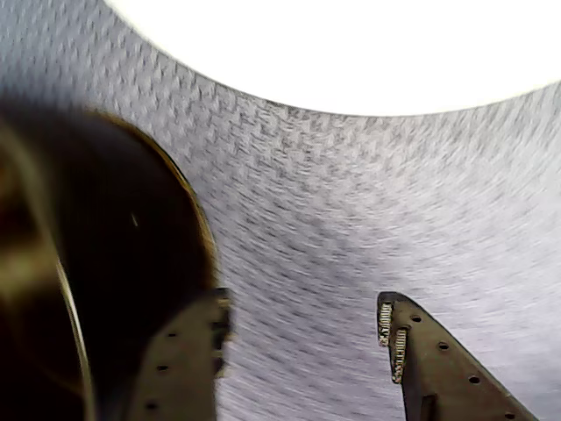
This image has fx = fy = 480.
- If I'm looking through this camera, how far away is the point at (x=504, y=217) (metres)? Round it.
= 0.17
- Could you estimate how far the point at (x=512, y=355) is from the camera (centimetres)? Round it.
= 18
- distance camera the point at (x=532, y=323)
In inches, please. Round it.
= 7
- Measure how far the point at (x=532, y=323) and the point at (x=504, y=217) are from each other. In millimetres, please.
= 46
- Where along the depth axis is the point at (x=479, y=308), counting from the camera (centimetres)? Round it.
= 18
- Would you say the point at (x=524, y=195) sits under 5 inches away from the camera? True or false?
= false
